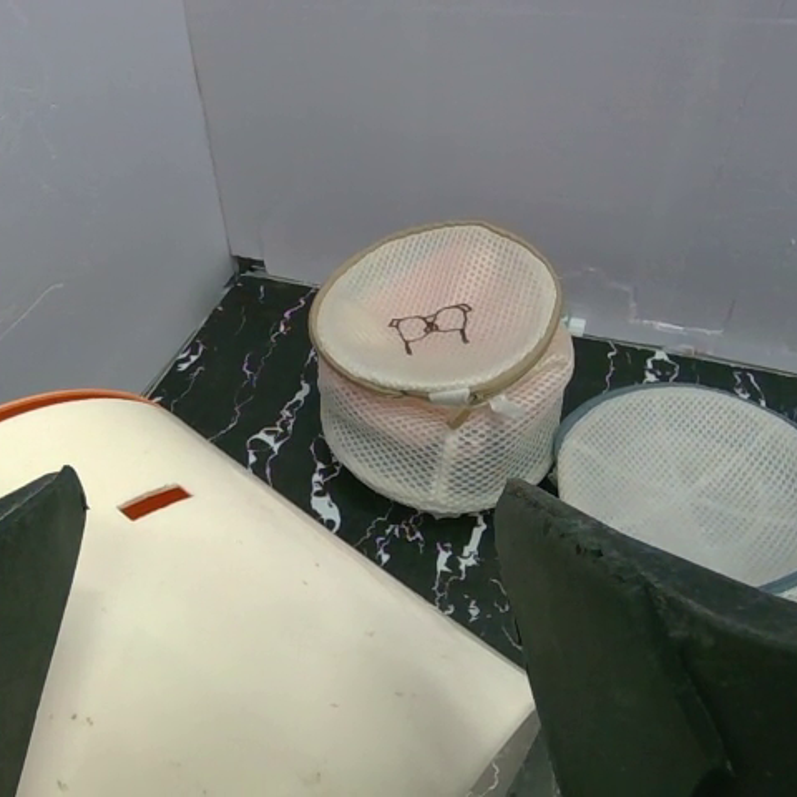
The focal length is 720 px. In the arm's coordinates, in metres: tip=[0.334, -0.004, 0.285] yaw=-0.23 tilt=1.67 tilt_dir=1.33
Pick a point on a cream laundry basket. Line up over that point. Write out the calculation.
Cream laundry basket: at (440, 341)
Where the gripper would land: (301, 603)
Offset right in the image ≈ 0.079 m
Offset up in the image ≈ 0.271 m
Image right, in the arm's axes = (cos(yaw), sin(yaw)) = (cos(-0.23), sin(-0.23)) = (0.974, -0.228)
Image up, in the arm's axes = (-sin(yaw), cos(yaw)) = (0.228, 0.974)
Move = offset right × image right + offset up × image up = 0.079 × (0.974, -0.228) + 0.271 × (0.228, 0.974) = (0.139, 0.246) m
Target = tip + move = (0.334, -0.004) + (0.139, 0.246) = (0.473, 0.242) m
Length of the move = √(0.139² + 0.246²) = 0.283 m
Lined up to begin with (within 0.02 m)? 0.283 ≥ 0.02, so no
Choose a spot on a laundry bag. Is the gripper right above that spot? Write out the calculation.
Laundry bag: at (691, 469)
Where the gripper would land: (301, 603)
Offset right in the image ≈ 0.230 m
Offset up in the image ≈ 0.202 m
Image right, in the arm's axes = (cos(yaw), sin(yaw)) = (cos(-0.23), sin(-0.23)) = (0.974, -0.228)
Image up, in the arm's axes = (-sin(yaw), cos(yaw)) = (0.228, 0.974)
Move = offset right × image right + offset up × image up = 0.230 × (0.974, -0.228) + 0.202 × (0.228, 0.974) = (0.270, 0.144) m
Target = tip + move = (0.334, -0.004) + (0.270, 0.144) = (0.604, 0.140) m
Length of the move = √(0.270² + 0.144²) = 0.306 m
Lined up (within 0.02 m)? 0.306 ≥ 0.02, so no
